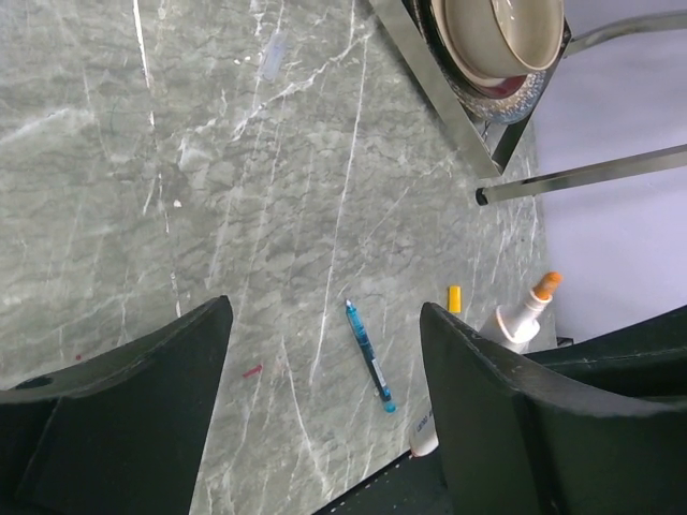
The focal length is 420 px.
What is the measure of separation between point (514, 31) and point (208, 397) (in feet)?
1.715

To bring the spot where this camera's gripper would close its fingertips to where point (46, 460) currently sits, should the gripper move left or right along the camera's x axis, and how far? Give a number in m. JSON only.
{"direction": "left", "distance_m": 0.037}

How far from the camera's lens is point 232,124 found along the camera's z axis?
0.308m

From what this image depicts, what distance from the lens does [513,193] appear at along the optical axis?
20.08 inches

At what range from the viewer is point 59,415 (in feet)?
0.200

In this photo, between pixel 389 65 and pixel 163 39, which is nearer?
pixel 163 39

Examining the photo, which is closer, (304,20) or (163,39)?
(163,39)

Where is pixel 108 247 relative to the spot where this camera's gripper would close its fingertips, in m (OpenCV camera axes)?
(-0.133, -0.025, 0.100)

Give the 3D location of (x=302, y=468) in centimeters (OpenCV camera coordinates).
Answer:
(-3.2, 16.6, 33.4)

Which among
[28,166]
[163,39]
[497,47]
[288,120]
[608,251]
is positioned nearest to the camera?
[28,166]

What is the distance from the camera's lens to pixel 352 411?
373mm

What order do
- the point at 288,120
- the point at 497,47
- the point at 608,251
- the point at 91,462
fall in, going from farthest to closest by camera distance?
the point at 608,251 > the point at 497,47 > the point at 288,120 > the point at 91,462

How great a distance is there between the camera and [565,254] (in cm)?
70.6

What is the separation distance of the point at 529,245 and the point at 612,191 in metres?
0.159

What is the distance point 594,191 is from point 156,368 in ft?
2.406

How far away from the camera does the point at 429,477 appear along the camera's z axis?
17.17 inches

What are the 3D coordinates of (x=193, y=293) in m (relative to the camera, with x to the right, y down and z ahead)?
(-0.100, 0.022, 0.282)

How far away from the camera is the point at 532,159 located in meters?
0.665

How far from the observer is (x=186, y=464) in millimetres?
110

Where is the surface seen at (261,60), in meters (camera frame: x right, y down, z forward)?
(-0.063, -0.156, 0.327)

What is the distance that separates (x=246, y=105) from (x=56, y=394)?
0.944 feet

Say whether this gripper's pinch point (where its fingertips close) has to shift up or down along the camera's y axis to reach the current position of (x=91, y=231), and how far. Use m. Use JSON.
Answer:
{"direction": "up", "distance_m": 0.035}

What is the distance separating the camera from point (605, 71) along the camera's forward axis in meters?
0.629

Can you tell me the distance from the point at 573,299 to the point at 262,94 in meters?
0.622

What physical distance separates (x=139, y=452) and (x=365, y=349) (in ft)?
1.005

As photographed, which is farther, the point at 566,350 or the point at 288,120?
the point at 288,120

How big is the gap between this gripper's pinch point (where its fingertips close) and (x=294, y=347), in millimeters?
196
